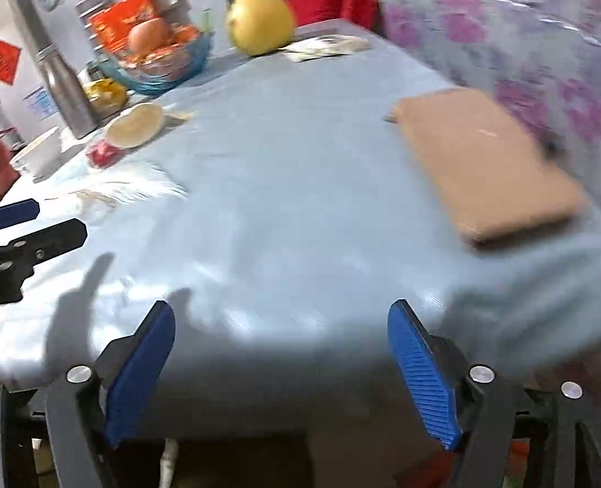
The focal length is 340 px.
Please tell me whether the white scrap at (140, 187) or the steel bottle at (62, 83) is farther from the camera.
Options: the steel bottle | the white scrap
the steel bottle

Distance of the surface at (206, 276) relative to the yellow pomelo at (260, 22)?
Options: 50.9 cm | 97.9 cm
50.9 cm

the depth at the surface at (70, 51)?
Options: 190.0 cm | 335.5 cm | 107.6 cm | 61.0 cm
190.0 cm

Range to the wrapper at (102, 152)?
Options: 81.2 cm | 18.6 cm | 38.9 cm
38.9 cm

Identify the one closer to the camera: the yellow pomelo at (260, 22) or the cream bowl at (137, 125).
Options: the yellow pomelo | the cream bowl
the cream bowl

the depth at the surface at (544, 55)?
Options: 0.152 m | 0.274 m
0.274 m

